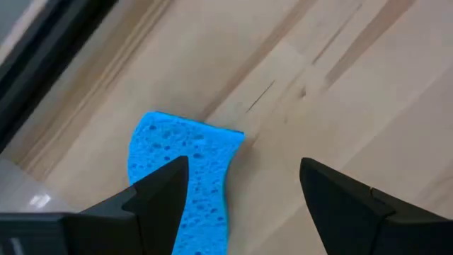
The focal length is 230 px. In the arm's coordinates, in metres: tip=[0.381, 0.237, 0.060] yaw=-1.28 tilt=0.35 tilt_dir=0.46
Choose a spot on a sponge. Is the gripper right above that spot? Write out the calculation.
Sponge: pixel (204, 180)
Spot straight below the gripper: (247, 158)
Error right in the picture: about -0.026 m
Error up in the picture: about -0.011 m
Picture right, in the arm's axes = (cos(yaw), sin(yaw)) = (cos(-1.28), sin(-1.28)) = (0.287, -0.958)
Picture up, in the arm's axes = (-sin(yaw), cos(yaw)) = (0.958, 0.287)
Move = error right * picture right + error up * picture up = -0.026 * (0.287, -0.958) + (-0.011) * (0.958, 0.287) = (-0.018, 0.022) m
Target = tip + move = (0.381, 0.237) + (-0.018, 0.022) = (0.363, 0.259) m
Distance to move = sqrt((-0.018)^2 + 0.022^2) = 0.028 m
Lined up (within 0.02 m)? 0.028 >= 0.02, so no
